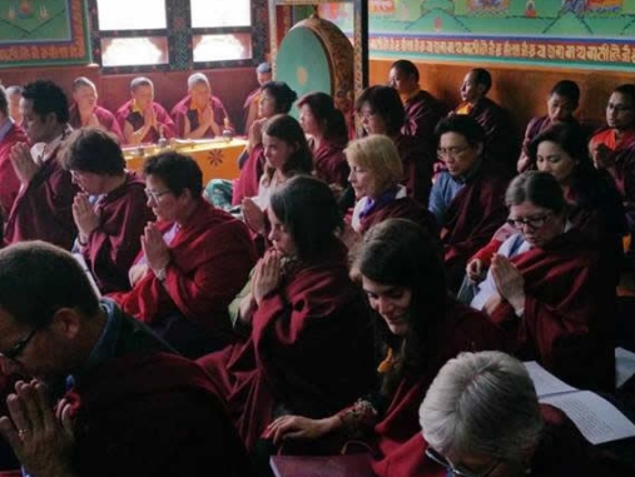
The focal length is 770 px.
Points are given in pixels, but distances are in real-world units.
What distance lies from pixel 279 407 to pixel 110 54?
752cm

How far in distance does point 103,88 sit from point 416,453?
803 centimetres

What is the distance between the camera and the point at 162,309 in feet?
11.3

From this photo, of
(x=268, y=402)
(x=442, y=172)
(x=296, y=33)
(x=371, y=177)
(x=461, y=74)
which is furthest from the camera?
(x=461, y=74)

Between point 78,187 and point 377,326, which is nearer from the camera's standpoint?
point 377,326

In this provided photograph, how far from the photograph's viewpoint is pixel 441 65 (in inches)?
320

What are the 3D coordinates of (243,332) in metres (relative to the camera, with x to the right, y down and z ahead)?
(-0.31, 0.39, 3.18)

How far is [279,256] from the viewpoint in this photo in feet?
9.61

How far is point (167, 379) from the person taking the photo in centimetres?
179

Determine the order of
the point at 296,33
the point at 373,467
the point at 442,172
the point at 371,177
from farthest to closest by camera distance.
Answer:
the point at 296,33, the point at 442,172, the point at 371,177, the point at 373,467

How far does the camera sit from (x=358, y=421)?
2.46m

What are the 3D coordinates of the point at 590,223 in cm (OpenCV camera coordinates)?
(136, -8, 388)

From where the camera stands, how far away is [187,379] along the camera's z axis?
181cm

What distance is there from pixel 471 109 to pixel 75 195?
4.20 meters

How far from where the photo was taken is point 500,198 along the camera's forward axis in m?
4.33

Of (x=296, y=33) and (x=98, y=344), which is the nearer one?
(x=98, y=344)

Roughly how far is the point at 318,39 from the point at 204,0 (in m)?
4.29

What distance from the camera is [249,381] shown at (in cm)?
298

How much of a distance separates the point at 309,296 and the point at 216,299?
0.73 m

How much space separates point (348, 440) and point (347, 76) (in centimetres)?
402

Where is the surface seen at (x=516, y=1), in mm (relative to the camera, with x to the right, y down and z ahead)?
(1835, -2183, 7149)

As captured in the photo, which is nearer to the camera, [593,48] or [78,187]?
[78,187]

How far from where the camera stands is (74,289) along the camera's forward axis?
1.80 m
